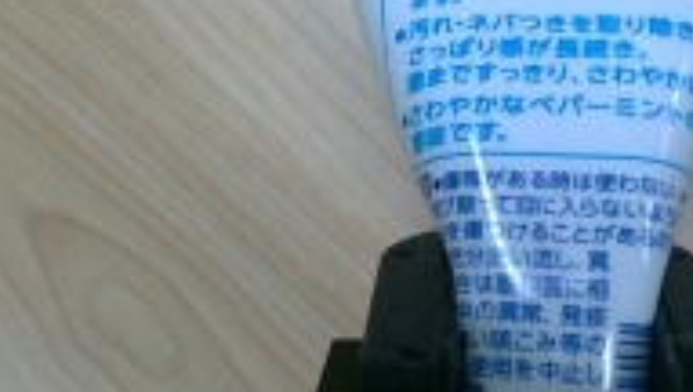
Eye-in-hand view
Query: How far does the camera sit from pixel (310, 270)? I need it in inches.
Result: 6.1 in
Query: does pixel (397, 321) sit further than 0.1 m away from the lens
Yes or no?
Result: no
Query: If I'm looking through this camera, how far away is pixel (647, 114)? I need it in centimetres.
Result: 8.1 cm
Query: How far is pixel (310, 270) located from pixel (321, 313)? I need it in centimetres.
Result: 0.9 cm
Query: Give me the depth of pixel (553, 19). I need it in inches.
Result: 3.3 in
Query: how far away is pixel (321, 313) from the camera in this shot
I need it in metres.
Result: 0.154 m
